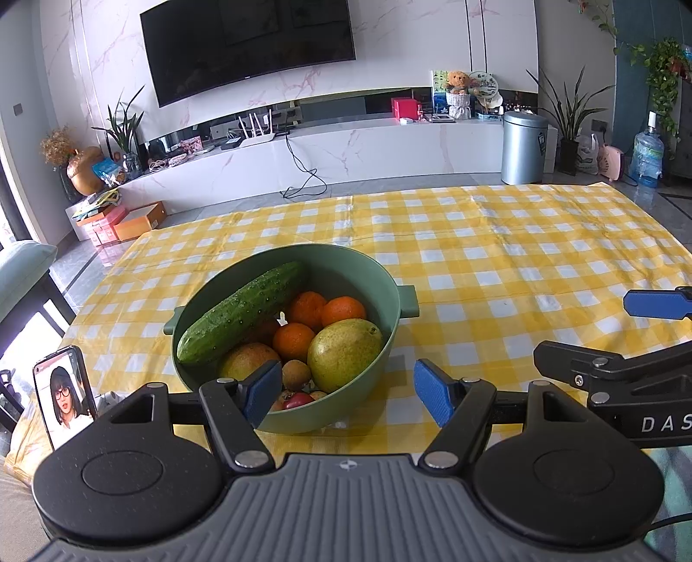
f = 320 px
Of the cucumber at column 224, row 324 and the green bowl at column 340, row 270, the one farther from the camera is the green bowl.
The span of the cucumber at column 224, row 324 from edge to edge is 0.033 metres.
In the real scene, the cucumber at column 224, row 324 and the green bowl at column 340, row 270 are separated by 0.134 metres, point to point.
